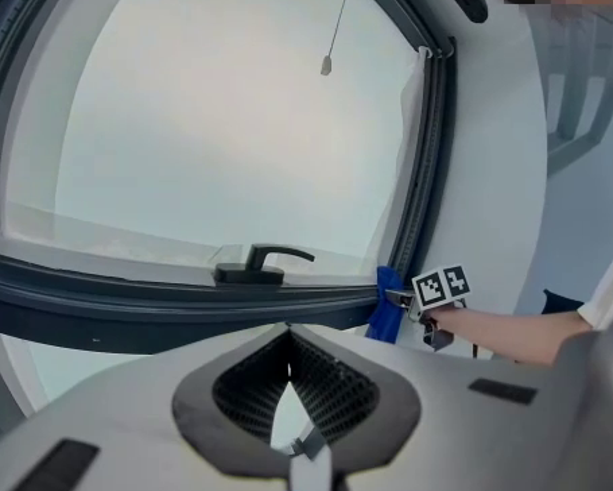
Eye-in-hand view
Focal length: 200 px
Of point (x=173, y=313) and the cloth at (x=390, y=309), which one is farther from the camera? The cloth at (x=390, y=309).
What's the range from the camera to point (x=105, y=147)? 6.4 in.
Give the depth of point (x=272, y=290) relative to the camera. 12.6 in.
